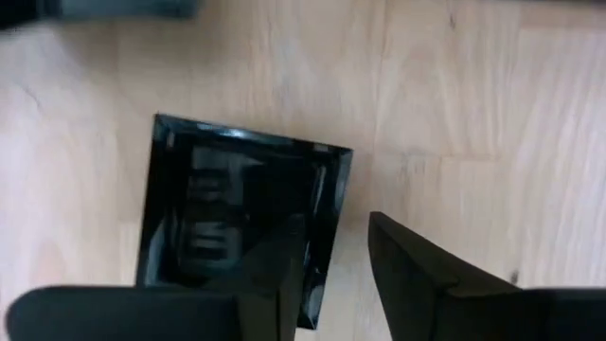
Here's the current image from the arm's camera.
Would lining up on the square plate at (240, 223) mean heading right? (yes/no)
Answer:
no
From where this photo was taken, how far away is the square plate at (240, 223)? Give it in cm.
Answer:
11.2 cm
